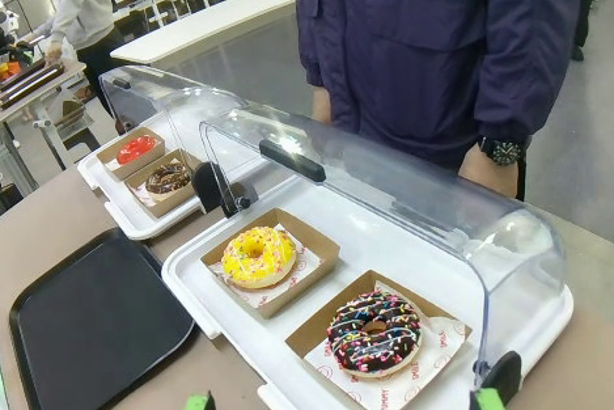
After a horizontal flip of this frame, like a selfie preview, where would the black tray at <97, 324> appear: left or right?
A. right
B. left

A

After exchanging the two side halves of this picture, would the left half contain the part of the black tray at <97, 324>?
A. yes
B. no

B

